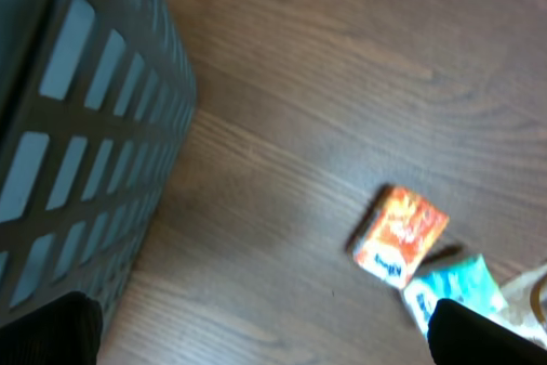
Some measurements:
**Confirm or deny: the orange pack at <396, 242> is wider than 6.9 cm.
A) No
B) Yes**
A

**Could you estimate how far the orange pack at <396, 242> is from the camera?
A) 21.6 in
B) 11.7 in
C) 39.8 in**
B

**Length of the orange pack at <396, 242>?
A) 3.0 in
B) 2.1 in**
A

